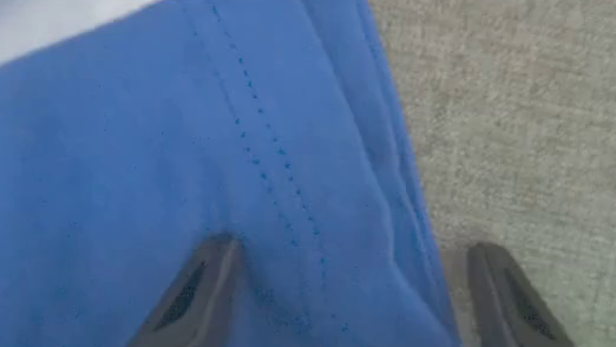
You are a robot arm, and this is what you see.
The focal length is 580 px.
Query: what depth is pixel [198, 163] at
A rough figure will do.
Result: around 4 inches
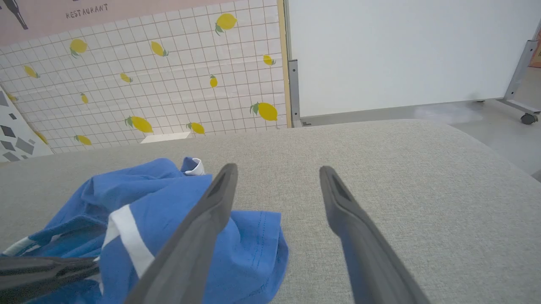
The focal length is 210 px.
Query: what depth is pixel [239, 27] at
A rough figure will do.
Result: around 30 inches
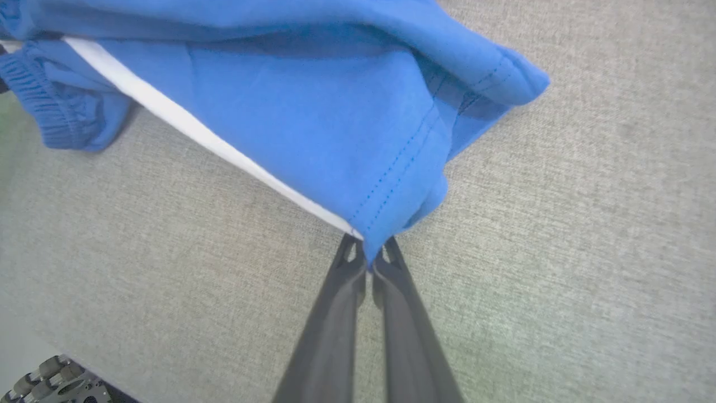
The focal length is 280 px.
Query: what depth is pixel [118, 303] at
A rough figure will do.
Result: around 6 inches
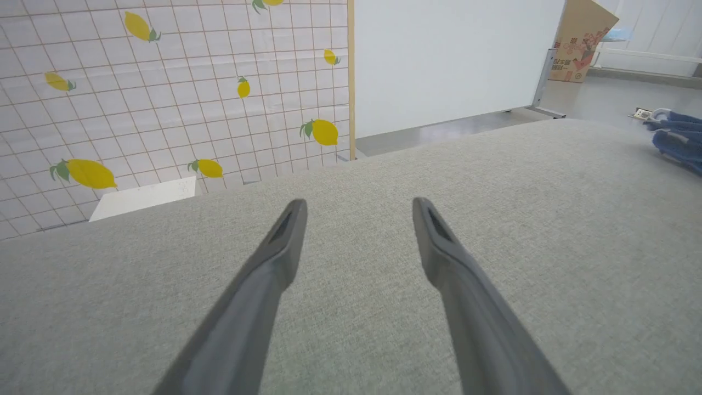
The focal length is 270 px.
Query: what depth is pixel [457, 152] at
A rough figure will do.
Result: around 13 inches
